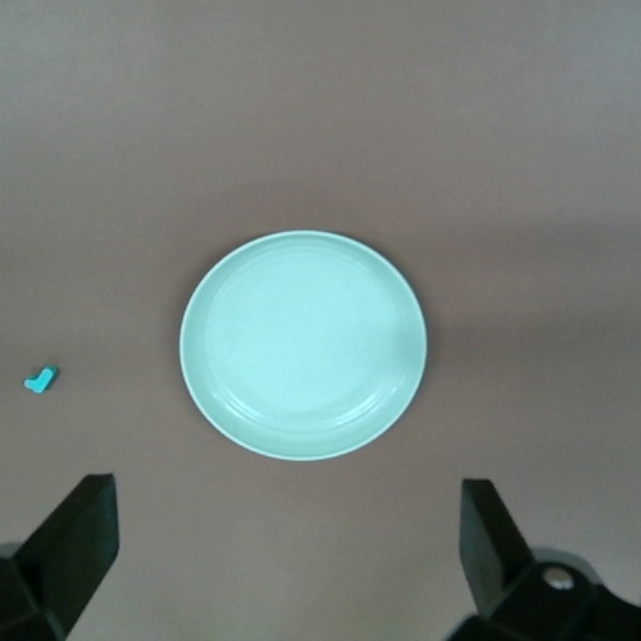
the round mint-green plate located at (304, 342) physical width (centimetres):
20
